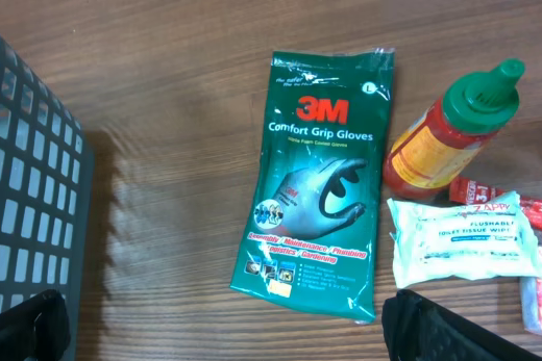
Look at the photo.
* **the white packet at pixel 472,242 separation from fingertips:** 0.293 meters
* **left/right shift for the bottle at pixel 433,151:** 0.156 meters to the right
* **the green ribbed lid distance along gripper axis:** 0.143 meters
